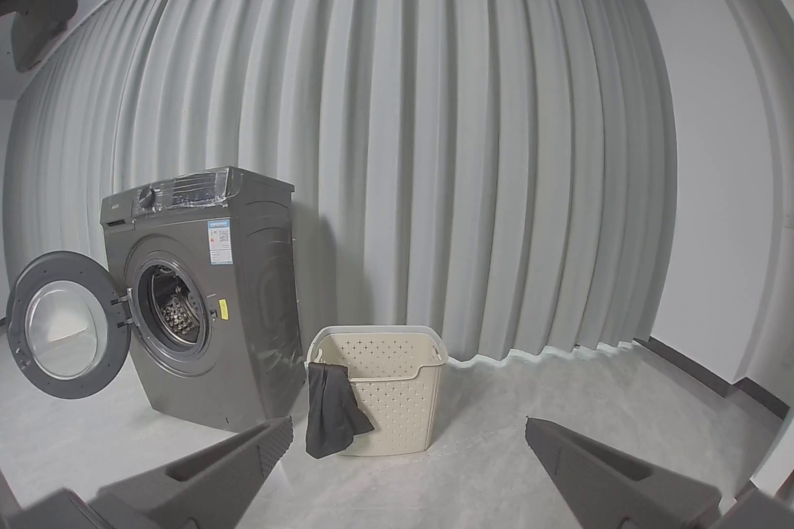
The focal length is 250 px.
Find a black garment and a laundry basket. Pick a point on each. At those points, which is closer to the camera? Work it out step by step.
Black garment: at (337, 417), depth ≈ 58.1 cm
Laundry basket: at (395, 365), depth ≈ 88.4 cm
Depths: 58.1 < 88.4
Answer: black garment
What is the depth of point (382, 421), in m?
0.666
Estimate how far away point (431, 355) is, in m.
0.838
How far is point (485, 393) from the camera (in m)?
1.035
